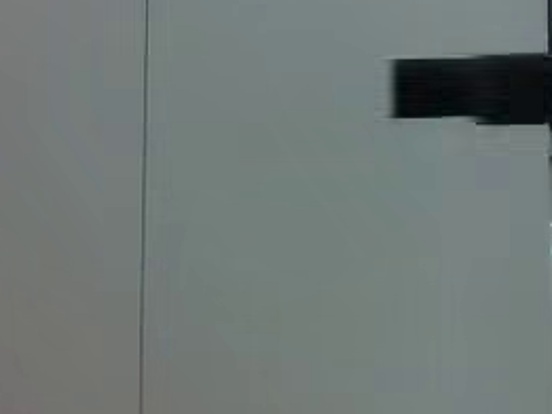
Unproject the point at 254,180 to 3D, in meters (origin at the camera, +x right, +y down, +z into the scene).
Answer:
(-0.011, -0.014, 0.680)

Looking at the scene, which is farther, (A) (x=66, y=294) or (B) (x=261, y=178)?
(B) (x=261, y=178)

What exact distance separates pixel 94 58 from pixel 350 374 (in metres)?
0.246

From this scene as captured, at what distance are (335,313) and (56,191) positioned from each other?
0.686 feet

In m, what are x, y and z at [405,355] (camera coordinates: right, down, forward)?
(0.077, 0.089, 0.773)

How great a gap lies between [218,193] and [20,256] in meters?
0.132

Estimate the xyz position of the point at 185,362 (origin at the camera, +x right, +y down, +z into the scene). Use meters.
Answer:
(-0.045, 0.077, 0.631)

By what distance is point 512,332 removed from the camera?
870mm

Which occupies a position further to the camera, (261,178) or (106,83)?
(261,178)

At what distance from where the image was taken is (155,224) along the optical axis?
2.039 feet

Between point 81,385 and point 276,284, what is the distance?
14.5cm

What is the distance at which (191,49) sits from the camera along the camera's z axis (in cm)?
65.1

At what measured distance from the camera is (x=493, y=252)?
85.9 centimetres

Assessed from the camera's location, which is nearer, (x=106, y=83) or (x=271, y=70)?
(x=106, y=83)

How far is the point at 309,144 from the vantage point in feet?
2.357

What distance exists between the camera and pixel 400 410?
765mm

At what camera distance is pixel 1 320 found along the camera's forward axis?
1.797 feet

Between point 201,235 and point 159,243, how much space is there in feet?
0.098

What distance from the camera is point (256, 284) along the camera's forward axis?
67.5cm

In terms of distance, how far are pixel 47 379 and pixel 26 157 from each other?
0.099 meters

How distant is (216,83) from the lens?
2.179ft
